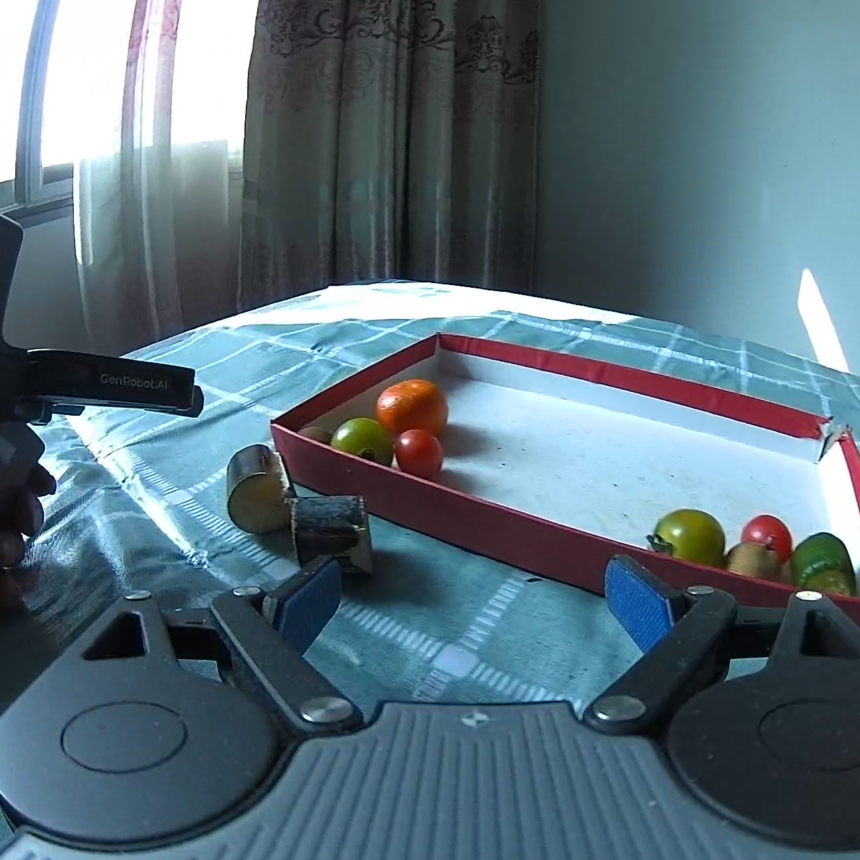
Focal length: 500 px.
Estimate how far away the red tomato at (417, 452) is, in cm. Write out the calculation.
Actual span ≈ 2.6 cm
Edges: (394, 445), (442, 460)
Span in the image = sqrt((442 - 394)^2 + (460 - 445)^2) = 50 px
Depth = focal length * actual span / span in the image = 500 * 2.6 / 50 = 26.0 cm
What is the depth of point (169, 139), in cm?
65.4
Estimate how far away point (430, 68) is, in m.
0.871
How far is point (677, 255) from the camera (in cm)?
107.4
